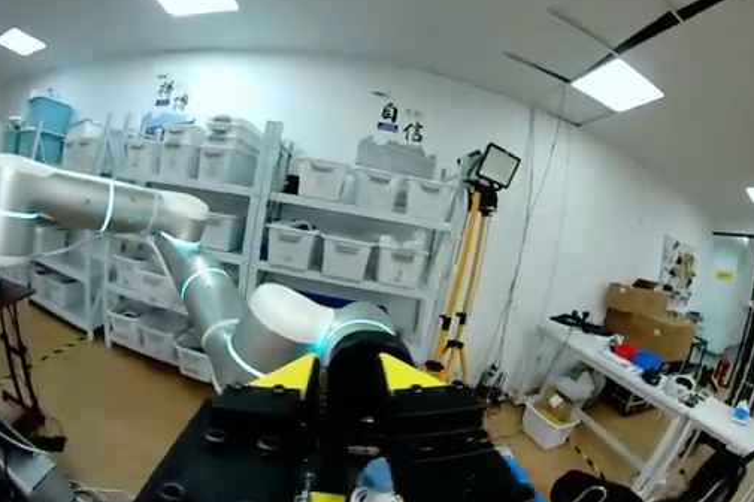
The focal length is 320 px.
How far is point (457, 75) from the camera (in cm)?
223.2
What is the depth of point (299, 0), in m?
1.573
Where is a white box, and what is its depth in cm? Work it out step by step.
Pixel: (345, 253)
Edges: (323, 254), (368, 261)
Span in pixels = sqrt((368 - 323)^2 + (261 - 254)^2) = 46 px
Real span ≈ 25.7 cm
Distance from the camera = focal length * real span / span in pixels = 320 * 25.7 / 46 = 178.8 cm
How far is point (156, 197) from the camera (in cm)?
53.4
